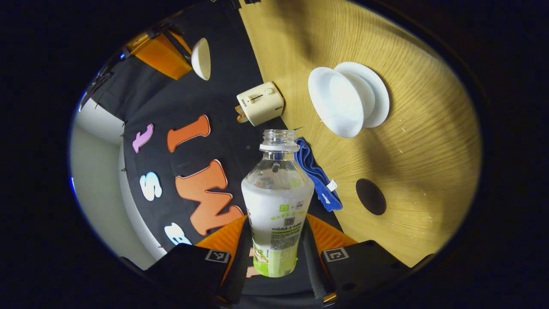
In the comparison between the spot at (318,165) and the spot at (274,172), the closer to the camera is the spot at (274,172).
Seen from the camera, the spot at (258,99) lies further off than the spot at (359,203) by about 181 mm.
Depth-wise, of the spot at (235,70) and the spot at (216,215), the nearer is the spot at (216,215).
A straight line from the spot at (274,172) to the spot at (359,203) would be 291 mm long.
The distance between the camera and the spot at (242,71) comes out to 647 mm.
